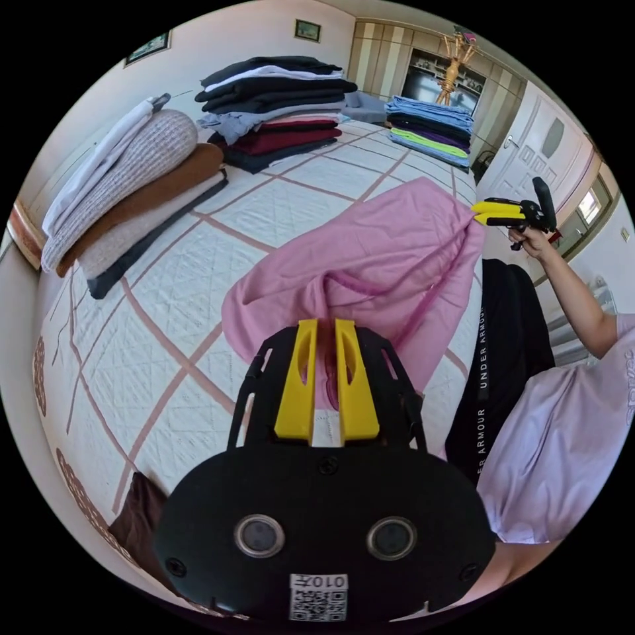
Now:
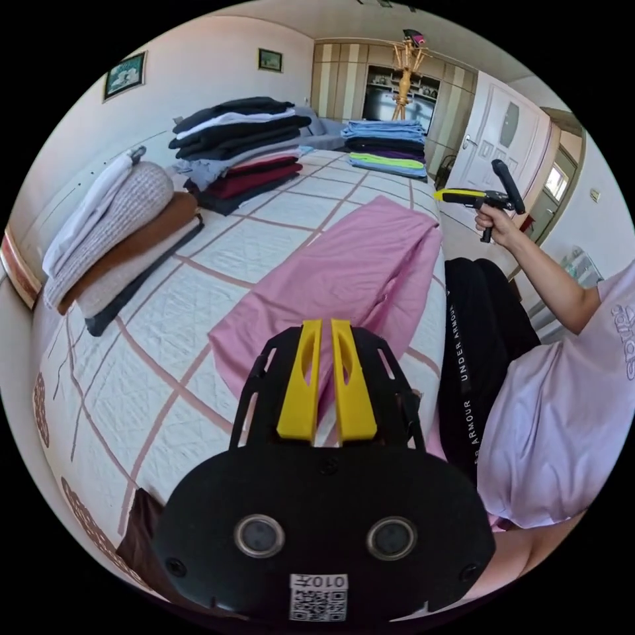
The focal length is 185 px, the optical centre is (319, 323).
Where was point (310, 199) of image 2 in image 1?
[349, 167]
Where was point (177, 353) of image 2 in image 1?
[188, 324]
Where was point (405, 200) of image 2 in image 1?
[448, 187]
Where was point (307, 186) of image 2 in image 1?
[345, 154]
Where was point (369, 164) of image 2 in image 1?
[410, 143]
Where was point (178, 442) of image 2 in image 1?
[184, 427]
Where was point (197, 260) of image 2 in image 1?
[218, 219]
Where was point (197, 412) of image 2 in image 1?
[208, 396]
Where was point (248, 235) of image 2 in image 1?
[279, 196]
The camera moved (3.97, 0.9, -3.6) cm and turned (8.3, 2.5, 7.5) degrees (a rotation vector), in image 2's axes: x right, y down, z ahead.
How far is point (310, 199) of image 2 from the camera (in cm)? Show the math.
In image 1: (349, 167)
Lens distortion: too large to triangulate
Estimated depth ≈ 49.9 cm
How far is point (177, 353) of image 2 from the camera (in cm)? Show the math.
In image 1: (188, 324)
Lens distortion: too large to triangulate
Estimated depth ≈ 24.6 cm
